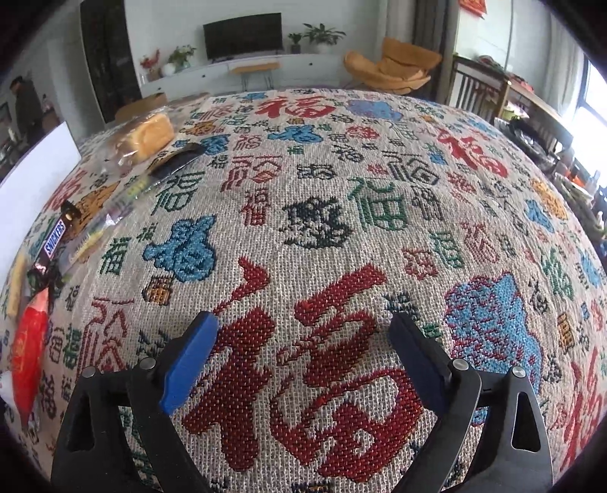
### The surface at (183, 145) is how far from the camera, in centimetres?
It's about 24.7 centimeters away.

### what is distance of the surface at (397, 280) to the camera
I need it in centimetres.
Roughly 12.9 centimeters from the viewpoint.

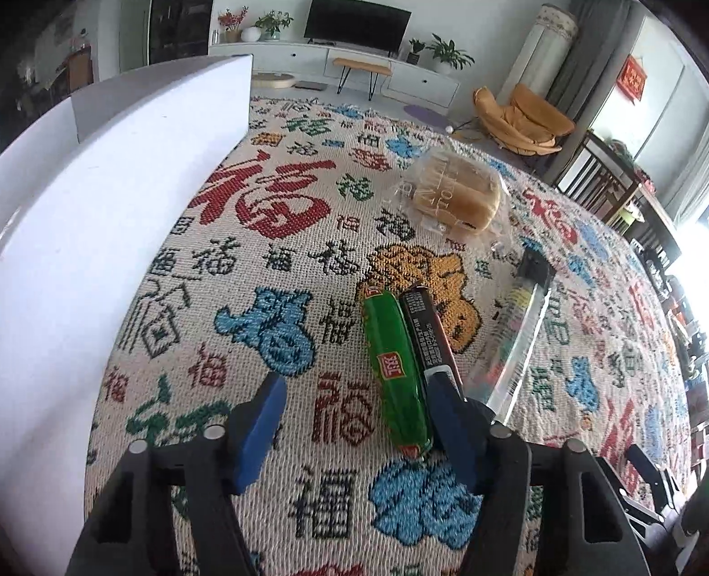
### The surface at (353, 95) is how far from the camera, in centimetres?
It's about 194.3 centimeters away.

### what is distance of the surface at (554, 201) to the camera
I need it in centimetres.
Roughly 39.1 centimeters from the viewpoint.

